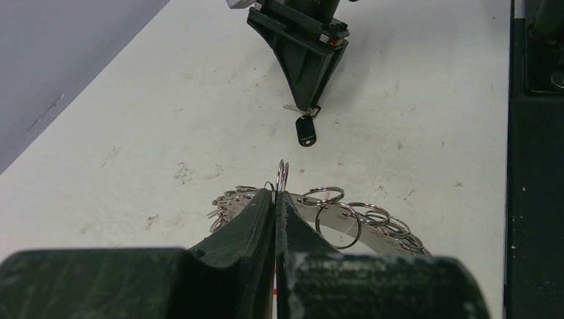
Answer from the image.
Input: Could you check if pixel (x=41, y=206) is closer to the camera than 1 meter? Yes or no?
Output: Yes.
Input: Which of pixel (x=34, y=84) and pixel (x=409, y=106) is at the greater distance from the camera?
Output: Pixel (x=34, y=84).
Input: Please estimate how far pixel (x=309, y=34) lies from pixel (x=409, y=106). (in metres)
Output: ~0.143 meters.
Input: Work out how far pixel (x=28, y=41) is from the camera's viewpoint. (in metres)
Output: ~0.562 meters.
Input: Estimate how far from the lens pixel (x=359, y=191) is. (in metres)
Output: ~0.314 meters.
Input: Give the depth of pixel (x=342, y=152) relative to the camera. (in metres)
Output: ~0.348 meters.
